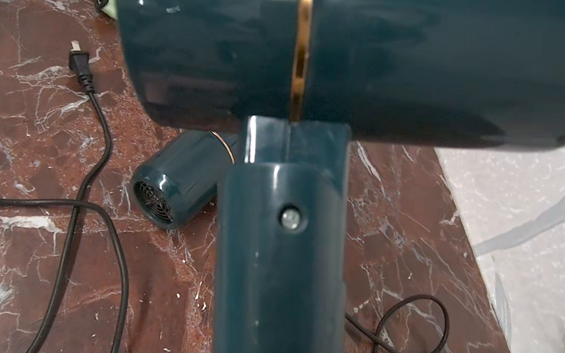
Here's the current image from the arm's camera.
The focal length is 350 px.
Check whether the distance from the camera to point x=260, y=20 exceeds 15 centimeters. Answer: no
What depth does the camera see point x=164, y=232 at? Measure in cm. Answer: 33 centimeters
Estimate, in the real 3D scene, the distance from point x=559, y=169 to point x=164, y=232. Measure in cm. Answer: 55 centimeters
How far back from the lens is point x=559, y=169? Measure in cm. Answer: 51 centimeters
